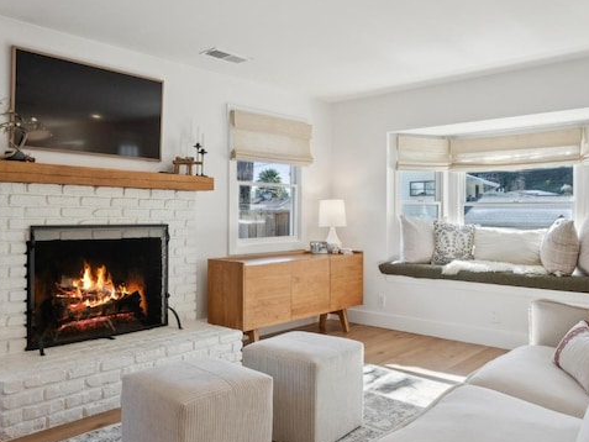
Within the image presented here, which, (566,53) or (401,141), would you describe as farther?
(401,141)

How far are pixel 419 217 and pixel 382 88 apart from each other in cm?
146

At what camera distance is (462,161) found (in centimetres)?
550

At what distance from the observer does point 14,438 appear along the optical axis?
8.69 feet

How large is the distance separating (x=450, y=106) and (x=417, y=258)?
1.54 metres

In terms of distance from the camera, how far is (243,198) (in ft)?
16.0

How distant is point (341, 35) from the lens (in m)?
3.60

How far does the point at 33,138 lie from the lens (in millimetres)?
3376

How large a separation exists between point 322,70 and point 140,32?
1.66 m

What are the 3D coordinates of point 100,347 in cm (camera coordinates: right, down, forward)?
(-129, 84, 336)

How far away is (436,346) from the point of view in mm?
4578

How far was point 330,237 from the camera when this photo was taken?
5350mm

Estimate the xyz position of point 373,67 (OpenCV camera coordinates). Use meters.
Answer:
(0.69, -1.34, 4.41)

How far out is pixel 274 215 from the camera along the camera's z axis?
522cm

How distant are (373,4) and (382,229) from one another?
9.12ft

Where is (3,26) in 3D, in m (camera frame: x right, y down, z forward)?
(-1.89, -1.26, 3.25)

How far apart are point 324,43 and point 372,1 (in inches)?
31.4

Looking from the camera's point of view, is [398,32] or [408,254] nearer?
[398,32]

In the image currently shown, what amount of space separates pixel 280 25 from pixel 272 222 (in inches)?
87.6

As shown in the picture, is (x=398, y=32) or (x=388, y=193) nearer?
(x=398, y=32)

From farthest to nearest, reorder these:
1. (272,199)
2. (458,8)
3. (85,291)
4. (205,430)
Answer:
(272,199)
(85,291)
(458,8)
(205,430)

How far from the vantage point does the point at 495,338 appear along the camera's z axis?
15.0 ft

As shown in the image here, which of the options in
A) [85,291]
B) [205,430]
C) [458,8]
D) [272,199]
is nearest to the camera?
[205,430]
